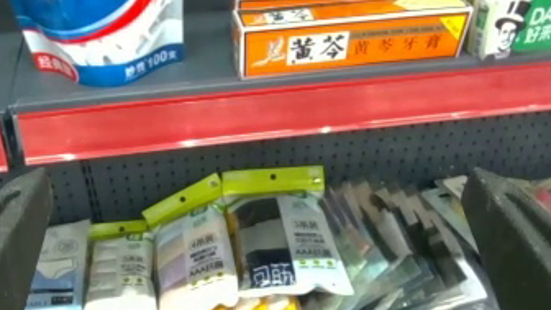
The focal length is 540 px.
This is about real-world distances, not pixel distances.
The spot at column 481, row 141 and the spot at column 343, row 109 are 0.628 m apart.
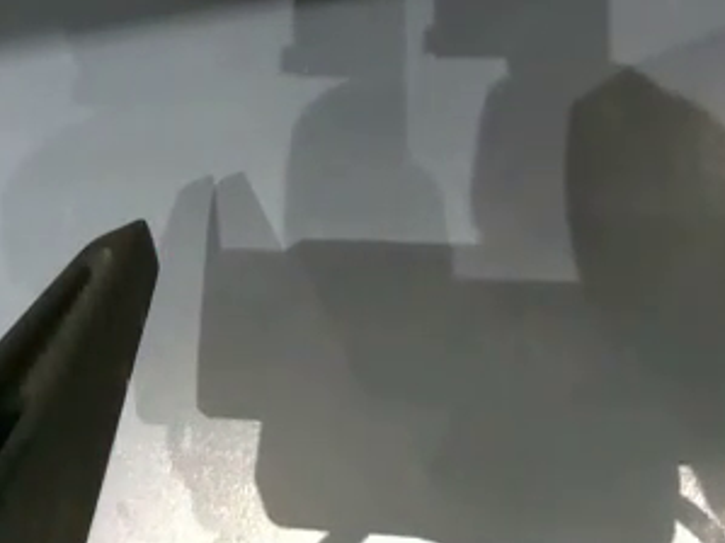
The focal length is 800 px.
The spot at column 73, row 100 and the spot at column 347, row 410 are 0.086 m apart.
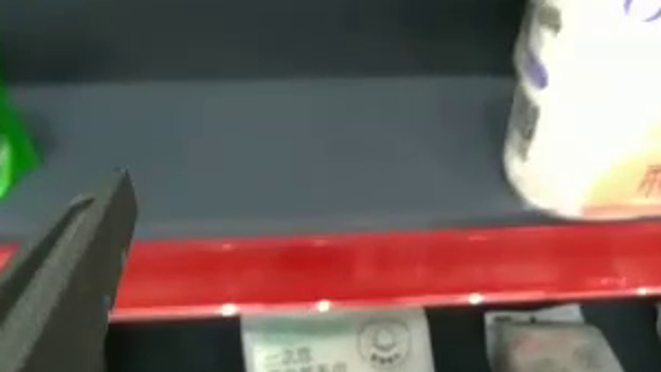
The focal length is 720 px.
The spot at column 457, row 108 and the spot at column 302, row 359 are 0.298 m apart.
